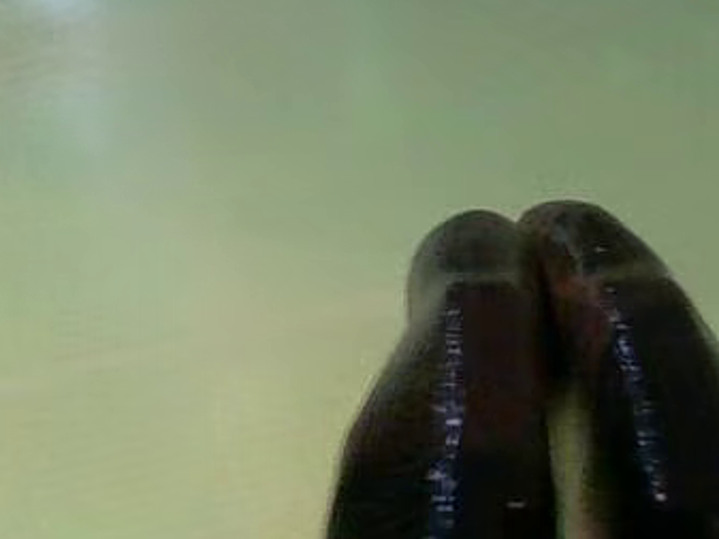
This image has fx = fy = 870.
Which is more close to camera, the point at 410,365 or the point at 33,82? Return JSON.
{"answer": "point at 410,365"}
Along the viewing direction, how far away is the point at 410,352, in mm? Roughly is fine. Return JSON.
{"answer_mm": 72}
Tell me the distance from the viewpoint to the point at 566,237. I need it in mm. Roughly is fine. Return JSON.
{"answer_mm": 85}
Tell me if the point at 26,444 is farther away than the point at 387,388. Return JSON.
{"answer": true}
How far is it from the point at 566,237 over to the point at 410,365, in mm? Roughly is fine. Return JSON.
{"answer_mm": 25}
